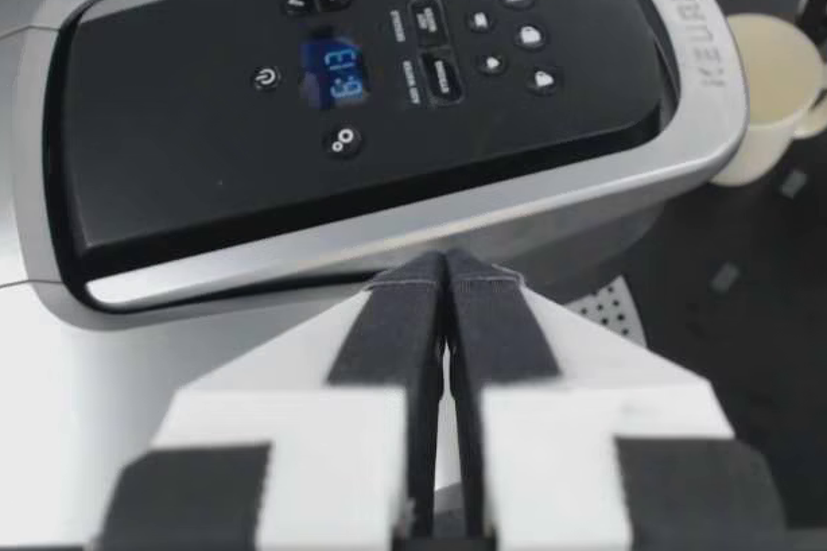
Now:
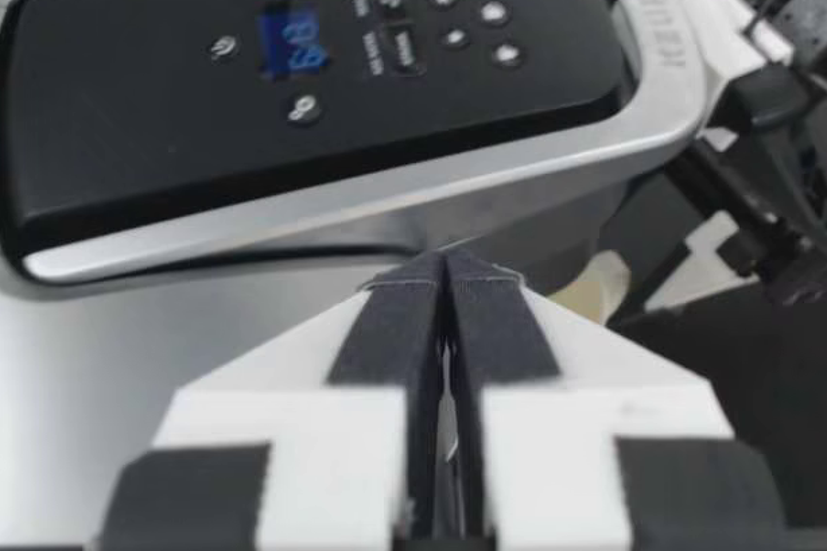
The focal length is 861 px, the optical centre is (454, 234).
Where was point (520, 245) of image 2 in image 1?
[557, 260]
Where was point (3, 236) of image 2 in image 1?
[64, 265]
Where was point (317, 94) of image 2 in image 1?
[357, 125]
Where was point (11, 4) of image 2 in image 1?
[62, 28]
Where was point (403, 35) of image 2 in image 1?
[441, 62]
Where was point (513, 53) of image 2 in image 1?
[550, 78]
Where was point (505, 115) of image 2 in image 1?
[542, 143]
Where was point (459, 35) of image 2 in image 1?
[497, 60]
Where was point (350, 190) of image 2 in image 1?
[391, 221]
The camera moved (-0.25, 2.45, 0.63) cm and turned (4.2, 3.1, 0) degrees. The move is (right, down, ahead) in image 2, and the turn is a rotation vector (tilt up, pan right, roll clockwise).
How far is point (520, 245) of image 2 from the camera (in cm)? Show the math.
Match in image 1: (557, 260)
Lens distortion: small
Corrected for the turn = (557, 260) rotated by (-4.2, -3.1, 0) degrees = (510, 323)
Shift in y = 323 - 245 = 78 px
Pixels from centre = 323 - 234 = 89 px
Depth = (focal length * move down - pixels from centre * move ahead) / shift = (861 * 2.45 - 89 * 0.63) / 78 = (2109.45 - 56.07) / 78 = 2053.38 / 78 = 26.3 cm
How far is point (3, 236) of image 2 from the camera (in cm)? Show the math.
Match in image 1: (64, 265)
Lens distortion: small
Corrected for the turn = (64, 265) rotated by (-4.2, -3.1, 0) degrees = (4, 330)
Shift in y = 330 - 236 = 94 px
Pixels from centre = 330 - 234 = 96 px
Depth = (focal length * move down - pixels from centre * move ahead) / shift = (861 * 2.45 - 96 * 0.63) / 94 = (2109.45 - 60.48) / 94 = 2048.97 / 94 = 21.8 cm
